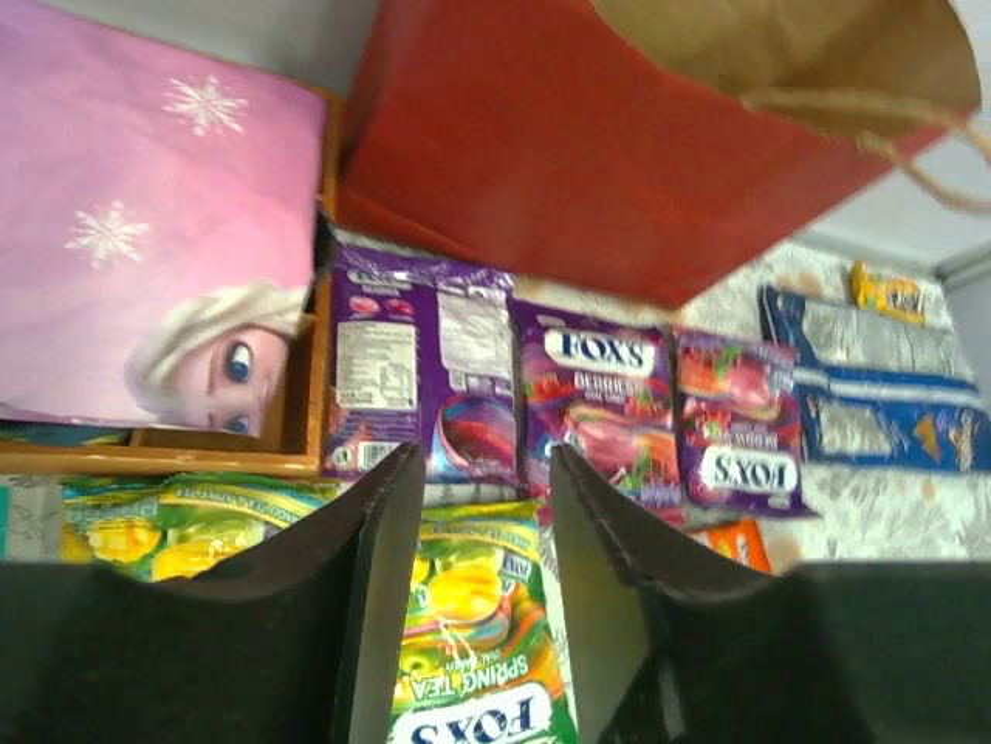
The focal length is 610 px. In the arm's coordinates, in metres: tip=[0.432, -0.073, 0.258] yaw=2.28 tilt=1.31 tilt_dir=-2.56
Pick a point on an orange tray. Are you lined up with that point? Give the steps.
Orange tray: at (172, 459)
Spot straight below the gripper: (321, 555)
Gap right in the image ~ -0.081 m
Gap up in the image ~ 0.039 m
Image right, in the arm's axes = (cos(yaw), sin(yaw)) = (cos(2.28), sin(2.28)) = (-0.651, 0.759)
Image up, in the arm's axes = (-sin(yaw), cos(yaw)) = (-0.759, -0.651)
Move = gap right * image right + gap up * image up = -0.081 * (-0.651, 0.759) + 0.039 * (-0.759, -0.651) = (0.023, -0.087) m
Goal = tip + move = (0.432, -0.073) + (0.023, -0.087) = (0.455, -0.160) m
Length of the move = sqrt(0.023**2 + (-0.087)**2) = 0.090 m
Lined up (within 0.02 m)? 0.090 >= 0.02, so no
